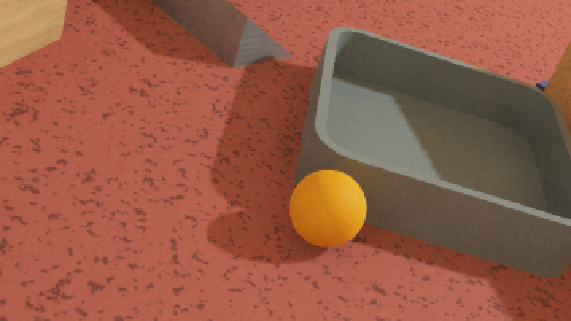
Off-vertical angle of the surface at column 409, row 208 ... 0 deg
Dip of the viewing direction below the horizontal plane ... 34 deg
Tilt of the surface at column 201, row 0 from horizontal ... 90 deg
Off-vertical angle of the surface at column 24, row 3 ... 0 deg
